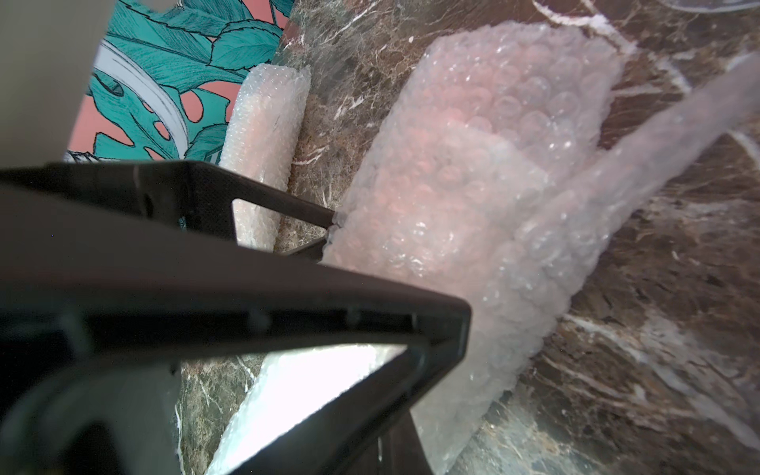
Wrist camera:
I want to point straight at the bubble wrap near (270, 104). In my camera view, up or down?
up
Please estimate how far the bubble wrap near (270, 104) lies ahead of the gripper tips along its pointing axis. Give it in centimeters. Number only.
26
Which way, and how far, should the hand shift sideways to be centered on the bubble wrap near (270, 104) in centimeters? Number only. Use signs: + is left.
12
